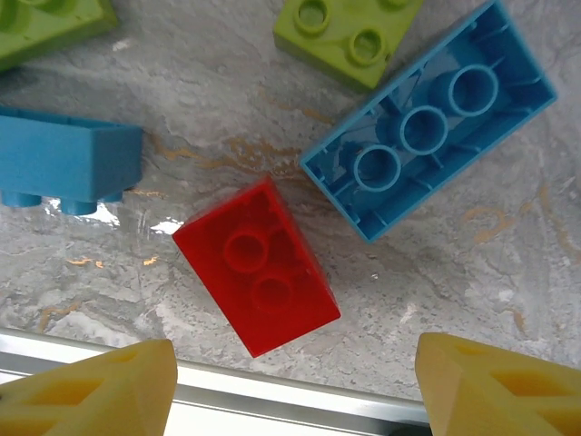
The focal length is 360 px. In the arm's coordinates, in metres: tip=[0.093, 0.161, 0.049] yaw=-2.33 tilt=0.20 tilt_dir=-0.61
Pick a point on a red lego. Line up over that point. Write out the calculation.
Red lego: at (247, 249)
Spot straight below the gripper: (296, 319)
Gap right in the image ≈ -0.015 m
Gap up in the image ≈ 0.022 m
Image right, in the arm's axes = (cos(yaw), sin(yaw)) = (cos(-2.33), sin(-2.33)) = (-0.688, -0.725)
Image up, in the arm's axes = (-sin(yaw), cos(yaw)) = (0.725, -0.688)
Move = gap right · image right + gap up · image up = -0.015 · (-0.688, -0.725) + 0.022 · (0.725, -0.688) = (0.026, -0.004) m
Target = tip + move = (0.093, 0.161) + (0.026, -0.004) = (0.119, 0.157) m
Length of the move = √(0.026² + (-0.004)²) = 0.026 m
Lined up before moving (within 0.02 m)? 0.026 ≥ 0.02, so no
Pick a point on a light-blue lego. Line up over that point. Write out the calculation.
Light-blue lego: at (478, 85)
Spot straight below the gripper: (296, 319)
Gap right in the image ≈ 0.051 m
Gap up in the image ≈ 0.068 m
Image right, in the arm's axes = (cos(yaw), sin(yaw)) = (cos(-2.33), sin(-2.33)) = (-0.688, -0.725)
Image up, in the arm's axes = (-sin(yaw), cos(yaw)) = (0.725, -0.688)
Move = gap right · image right + gap up · image up = 0.051 · (-0.688, -0.725) + 0.068 · (0.725, -0.688) = (0.014, -0.084) m
Target = tip + move = (0.093, 0.161) + (0.014, -0.084) = (0.107, 0.077) m
Length of the move = √(0.014² + (-0.084)²) = 0.085 m
Lined up before moving (within 0.02 m)? 0.085 ≥ 0.02, so no
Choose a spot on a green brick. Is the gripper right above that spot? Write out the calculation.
Green brick: at (349, 38)
Spot straight below the gripper: (296, 319)
Gap right in the image ≈ 0.016 m
Gap up in the image ≈ 0.080 m
Image right, in the arm's axes = (cos(yaw), sin(yaw)) = (cos(-2.33), sin(-2.33)) = (-0.688, -0.725)
Image up, in the arm's axes = (-sin(yaw), cos(yaw)) = (0.725, -0.688)
Move = gap right · image right + gap up · image up = 0.016 · (-0.688, -0.725) + 0.080 · (0.725, -0.688) = (0.047, -0.067) m
Target = tip + move = (0.093, 0.161) + (0.047, -0.067) = (0.140, 0.094) m
Length of the move = √(0.047² + (-0.067)²) = 0.082 m
Lined up (within 0.02 m)? 0.082 ≥ 0.02, so no
